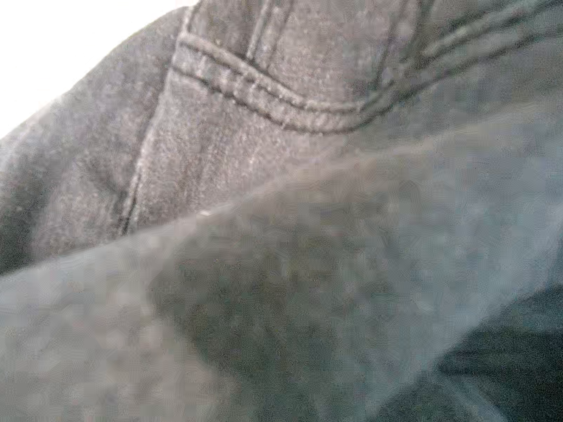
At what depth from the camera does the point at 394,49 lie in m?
0.081

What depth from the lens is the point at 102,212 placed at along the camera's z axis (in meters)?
0.082

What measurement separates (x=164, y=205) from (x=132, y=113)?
32mm

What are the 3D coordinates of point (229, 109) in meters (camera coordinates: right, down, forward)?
(-0.019, -0.034, 0.085)

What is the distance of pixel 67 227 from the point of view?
3.16 inches

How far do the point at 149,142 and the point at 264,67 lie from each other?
0.157 feet

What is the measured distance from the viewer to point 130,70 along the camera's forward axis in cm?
8.2

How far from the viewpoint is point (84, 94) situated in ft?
0.278

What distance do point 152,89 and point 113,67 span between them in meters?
0.017

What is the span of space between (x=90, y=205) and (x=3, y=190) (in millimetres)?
28

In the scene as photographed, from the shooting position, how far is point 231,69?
83 millimetres

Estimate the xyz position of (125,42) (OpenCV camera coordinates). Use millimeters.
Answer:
(-56, -57, 83)

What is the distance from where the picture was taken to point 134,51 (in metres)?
0.083

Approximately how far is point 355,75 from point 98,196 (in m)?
0.099

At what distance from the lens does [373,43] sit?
0.082 m

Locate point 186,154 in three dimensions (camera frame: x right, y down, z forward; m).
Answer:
(-0.035, -0.019, 0.086)

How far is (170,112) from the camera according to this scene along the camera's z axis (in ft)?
0.271

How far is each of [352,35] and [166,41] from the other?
6.5 cm
